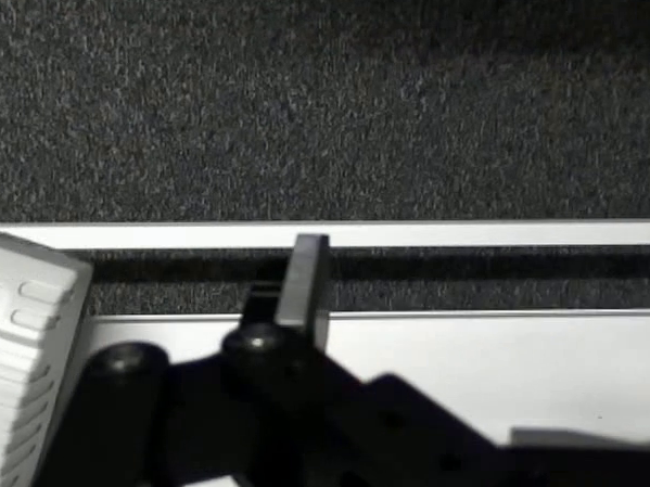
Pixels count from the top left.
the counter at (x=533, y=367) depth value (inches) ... 15
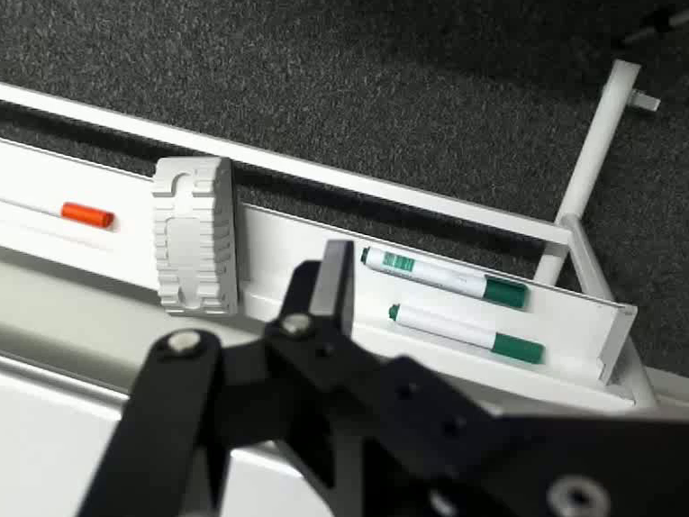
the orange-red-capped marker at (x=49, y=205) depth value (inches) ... 23
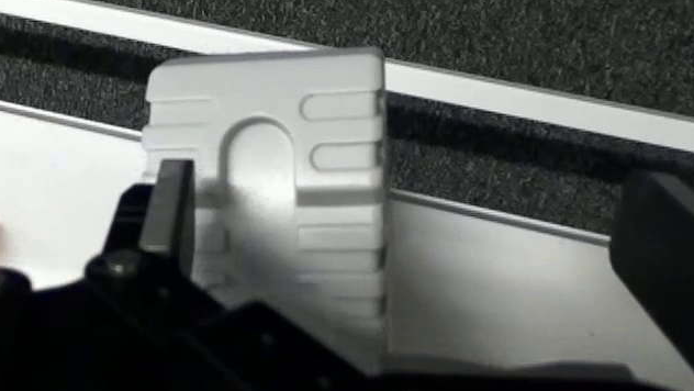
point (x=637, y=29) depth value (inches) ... 34
